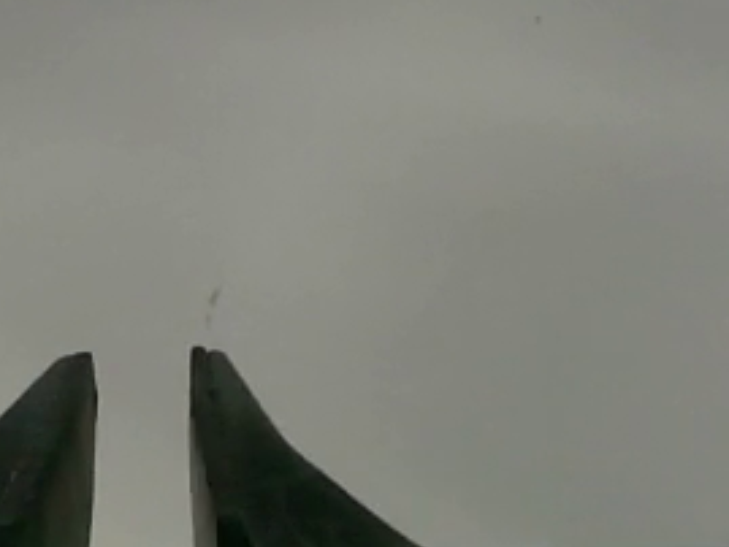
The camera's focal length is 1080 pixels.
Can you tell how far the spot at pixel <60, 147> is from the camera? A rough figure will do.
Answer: 42 centimetres
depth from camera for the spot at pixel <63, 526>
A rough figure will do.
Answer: 10 centimetres
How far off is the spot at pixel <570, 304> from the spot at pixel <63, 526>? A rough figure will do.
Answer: 22 centimetres
